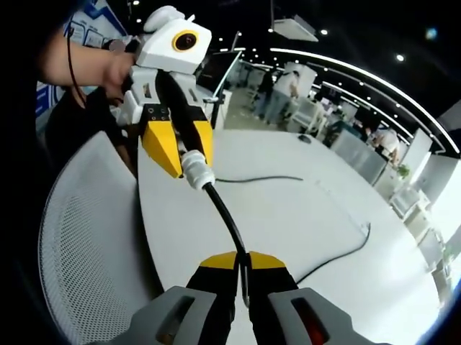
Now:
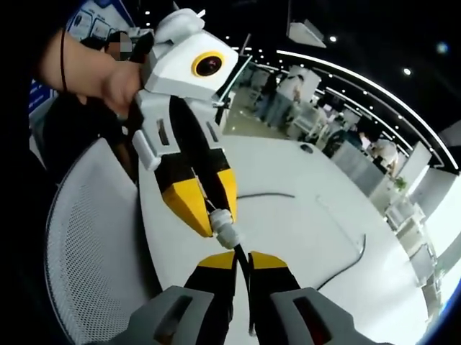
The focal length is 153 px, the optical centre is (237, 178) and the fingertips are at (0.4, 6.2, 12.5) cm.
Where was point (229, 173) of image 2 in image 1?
[206, 124]
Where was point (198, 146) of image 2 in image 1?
[178, 104]
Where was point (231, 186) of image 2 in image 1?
[207, 134]
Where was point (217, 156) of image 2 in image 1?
[195, 111]
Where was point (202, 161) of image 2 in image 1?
[182, 116]
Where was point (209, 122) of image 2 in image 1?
[191, 89]
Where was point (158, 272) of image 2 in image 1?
[158, 269]
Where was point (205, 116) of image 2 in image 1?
[188, 84]
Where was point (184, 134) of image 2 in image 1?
[167, 96]
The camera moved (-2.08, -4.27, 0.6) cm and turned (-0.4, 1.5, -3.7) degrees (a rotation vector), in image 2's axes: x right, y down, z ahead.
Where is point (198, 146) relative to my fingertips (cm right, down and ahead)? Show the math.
Match in image 1: (178, 104)
Lens distortion: too large to triangulate
Depth by eye ~ 13.5 cm
Right of the camera ~ -3.6 cm
Down from the camera ~ -3.0 cm
From the fingertips = (right, down, depth) - fingertips = (-3.6, -3.0, 13.5) - (0.4, 6.2, 12.5) = (-4.0, -9.2, 1.0) cm
Between the fingers? no
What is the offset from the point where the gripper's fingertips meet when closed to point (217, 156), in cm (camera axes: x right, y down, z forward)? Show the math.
Match in image 1: (195, 111)
Lens distortion: too large to triangulate
Depth by eye ~ 13.7 cm
Right of the camera = (x - centre x) * depth / focal length = (217 - 237) * 13.7 / 153 = -1.8 cm
Down from the camera = (y - centre y) * depth / focal length = (156 - 178) * 13.7 / 153 = -2.0 cm
From the fingertips = (right, down, depth) - fingertips = (-1.8, -2.0, 13.7) - (0.4, 6.2, 12.5) = (-2.2, -8.2, 1.2) cm
Between the fingers? no
